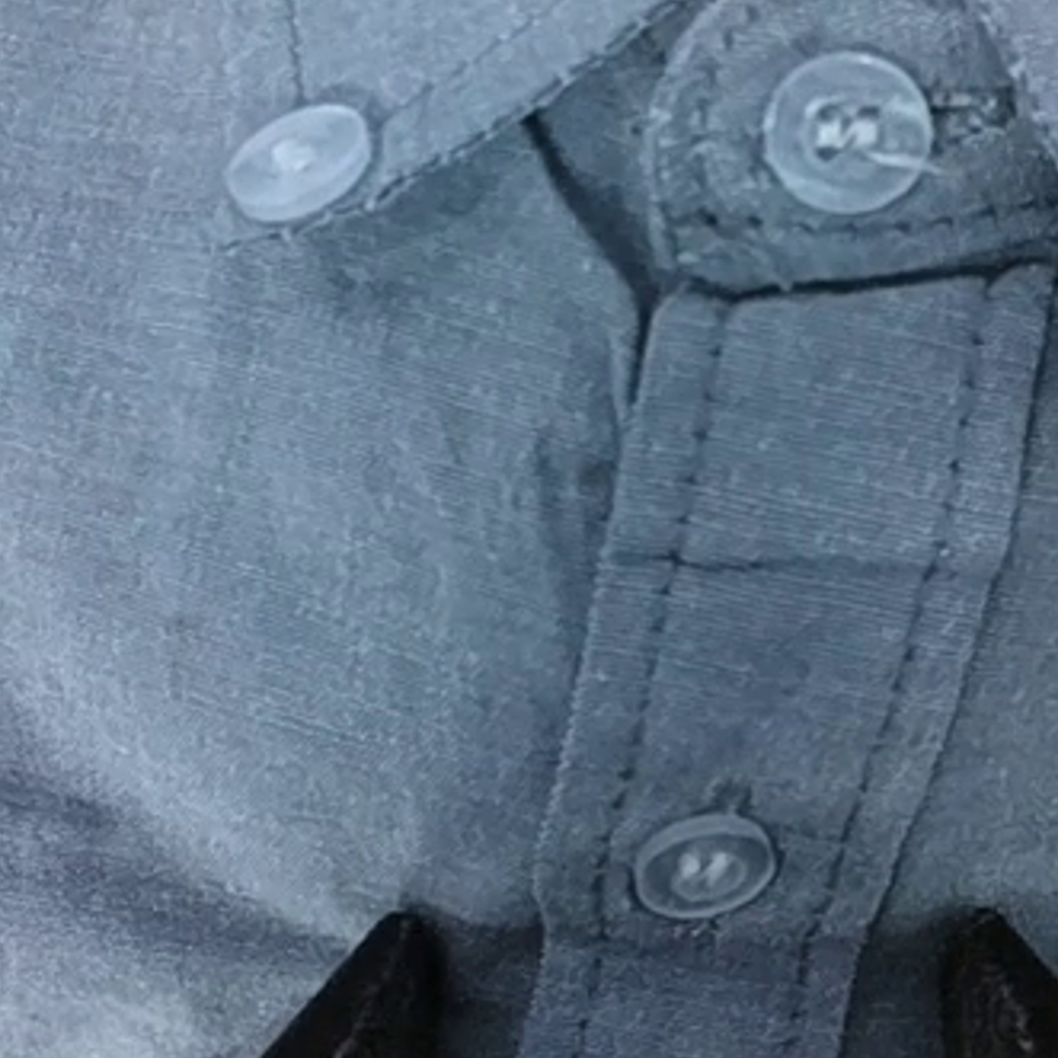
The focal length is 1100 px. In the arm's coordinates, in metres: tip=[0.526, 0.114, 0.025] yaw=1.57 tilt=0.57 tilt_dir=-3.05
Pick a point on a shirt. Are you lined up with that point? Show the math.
Shirt: at (960, 314)
Where the gripper would land: (691, 966)
Offset right in the picture ~ 0.023 m
Offset up in the picture ~ 0.058 m
Picture right, in the arm's axes = (cos(yaw), sin(yaw)) = (cos(1.57), sin(1.57)) = (0.001, 1.000)
Picture up, in the arm's axes = (-sin(yaw), cos(yaw)) = (-1.000, 0.001)
Move = offset right * picture right + offset up * picture up = 0.023 * (0.001, 1.000) + 0.058 * (-1.000, 0.001) = (-0.058, 0.023) m
New position = tip + move = (0.526, 0.114) + (-0.058, 0.023) = (0.468, 0.137) m
Distance to move = sqrt((-0.058)**2 + 0.023**2) = 0.062 m
Lined up (within 0.02 m)? 0.062 >= 0.02, so no
